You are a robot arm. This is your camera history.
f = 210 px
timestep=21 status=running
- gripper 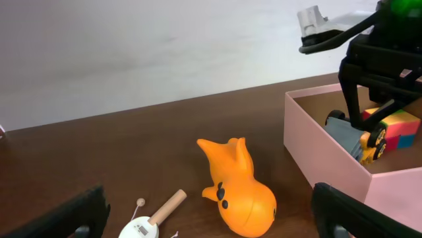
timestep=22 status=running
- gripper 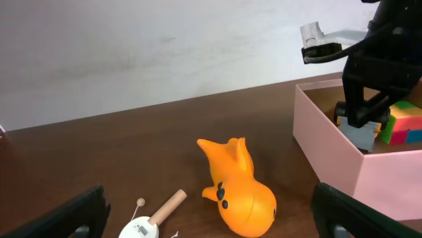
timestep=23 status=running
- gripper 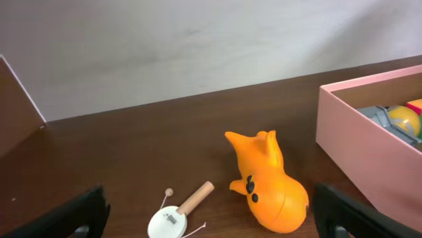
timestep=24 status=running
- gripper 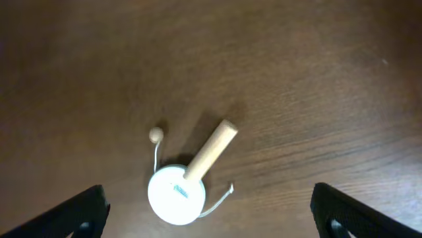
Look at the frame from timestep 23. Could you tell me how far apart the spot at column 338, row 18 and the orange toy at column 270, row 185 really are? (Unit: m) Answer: 0.517 m
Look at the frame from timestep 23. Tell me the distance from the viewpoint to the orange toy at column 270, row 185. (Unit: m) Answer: 0.224 m
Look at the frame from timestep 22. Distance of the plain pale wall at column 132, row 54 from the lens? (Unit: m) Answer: 0.559 m
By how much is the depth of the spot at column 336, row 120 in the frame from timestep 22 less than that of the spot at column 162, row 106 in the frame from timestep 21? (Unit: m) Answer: 0.298 m
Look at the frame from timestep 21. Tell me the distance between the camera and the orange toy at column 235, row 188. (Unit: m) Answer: 0.234 m
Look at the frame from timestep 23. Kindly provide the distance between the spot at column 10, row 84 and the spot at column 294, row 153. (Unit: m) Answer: 0.746 m
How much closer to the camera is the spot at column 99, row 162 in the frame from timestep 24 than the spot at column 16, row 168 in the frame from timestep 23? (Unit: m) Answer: 0.262 m
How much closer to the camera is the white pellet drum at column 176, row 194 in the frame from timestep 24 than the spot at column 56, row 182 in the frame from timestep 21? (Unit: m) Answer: 0.204 m
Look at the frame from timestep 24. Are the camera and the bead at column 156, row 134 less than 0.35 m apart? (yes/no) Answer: yes
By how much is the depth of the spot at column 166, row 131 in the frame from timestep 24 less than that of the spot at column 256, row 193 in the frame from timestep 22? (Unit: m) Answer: 0.035 m
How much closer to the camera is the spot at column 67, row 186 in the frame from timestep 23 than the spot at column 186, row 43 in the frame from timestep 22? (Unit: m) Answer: 0.183 m
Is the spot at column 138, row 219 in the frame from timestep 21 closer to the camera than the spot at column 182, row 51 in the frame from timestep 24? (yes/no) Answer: no
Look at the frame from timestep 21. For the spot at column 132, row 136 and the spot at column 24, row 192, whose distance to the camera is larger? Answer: the spot at column 132, row 136
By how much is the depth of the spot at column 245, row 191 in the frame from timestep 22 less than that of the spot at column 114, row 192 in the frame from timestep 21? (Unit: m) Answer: 0.114 m
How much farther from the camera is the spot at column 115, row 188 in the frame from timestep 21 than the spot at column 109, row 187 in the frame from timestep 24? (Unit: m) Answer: 0.148 m
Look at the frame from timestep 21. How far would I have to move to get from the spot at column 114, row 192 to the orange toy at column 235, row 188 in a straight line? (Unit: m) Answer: 0.217 m
